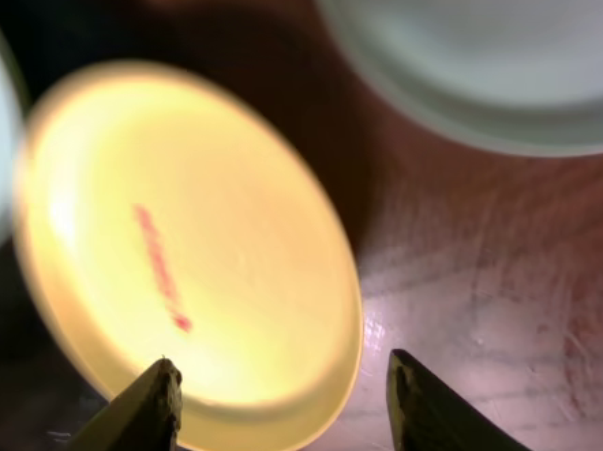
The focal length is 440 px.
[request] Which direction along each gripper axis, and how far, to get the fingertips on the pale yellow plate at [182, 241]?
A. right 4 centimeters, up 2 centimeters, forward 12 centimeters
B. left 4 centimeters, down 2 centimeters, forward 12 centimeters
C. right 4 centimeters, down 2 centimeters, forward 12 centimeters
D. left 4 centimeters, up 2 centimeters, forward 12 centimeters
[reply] B
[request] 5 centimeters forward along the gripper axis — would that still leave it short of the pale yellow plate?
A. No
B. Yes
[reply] B
